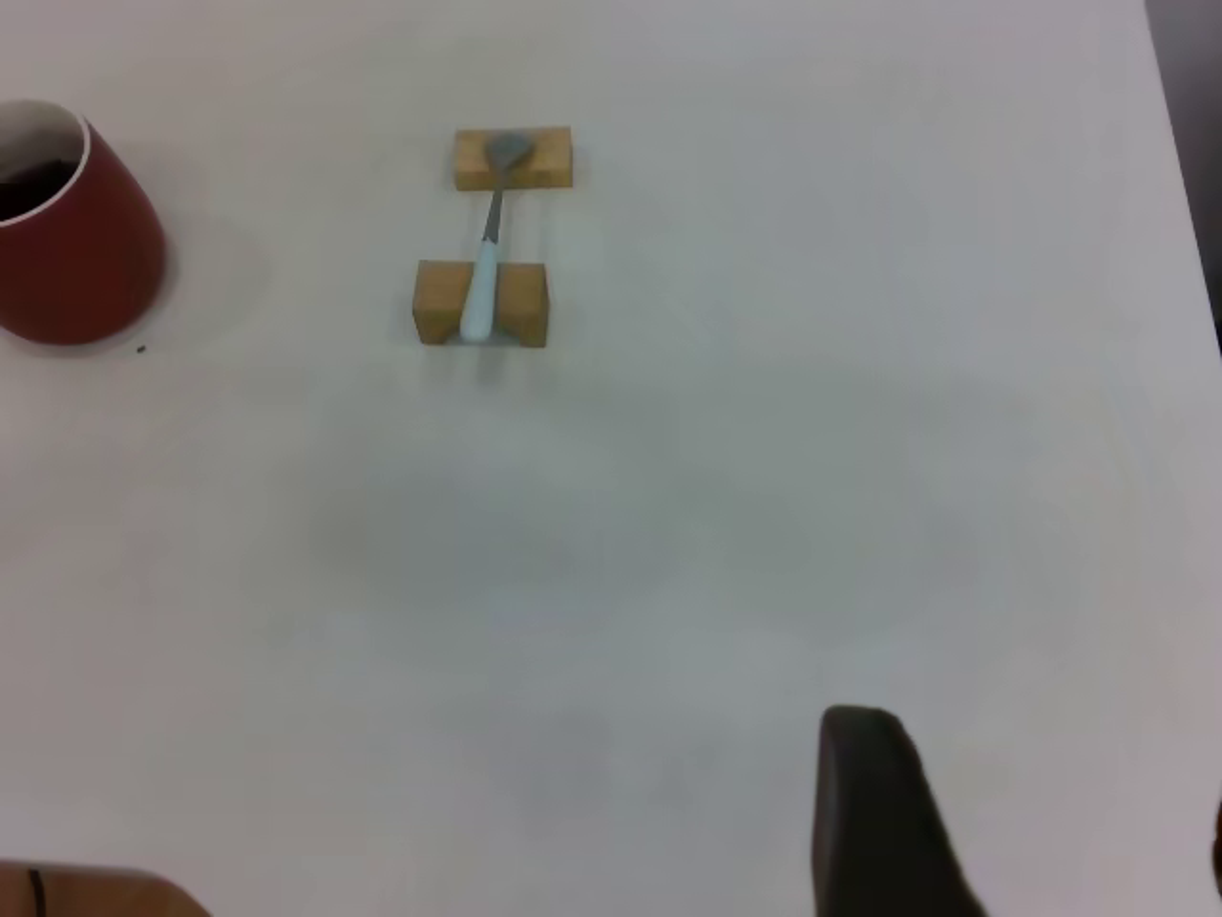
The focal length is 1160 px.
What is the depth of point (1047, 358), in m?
0.561
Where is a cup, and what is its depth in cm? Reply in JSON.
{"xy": [83, 239], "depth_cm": 53.6}
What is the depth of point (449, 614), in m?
0.505
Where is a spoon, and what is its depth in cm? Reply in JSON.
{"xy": [506, 151], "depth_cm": 62.3}
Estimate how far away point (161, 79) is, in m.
0.673
